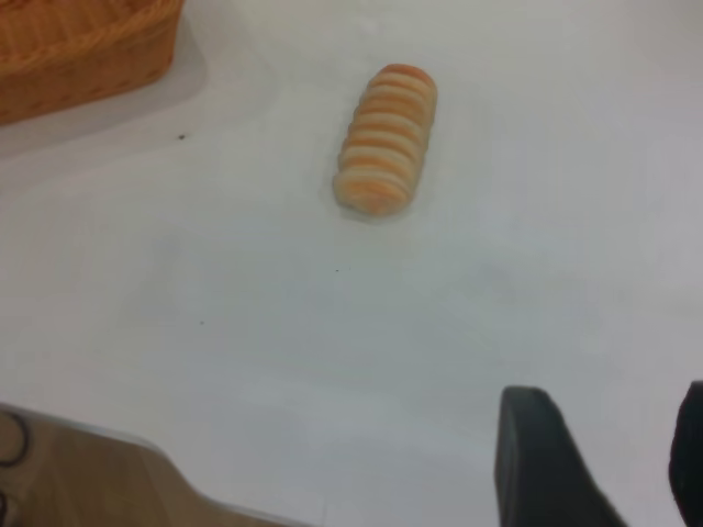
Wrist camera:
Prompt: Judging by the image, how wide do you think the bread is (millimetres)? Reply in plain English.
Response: The breadth of the bread is about 62mm.

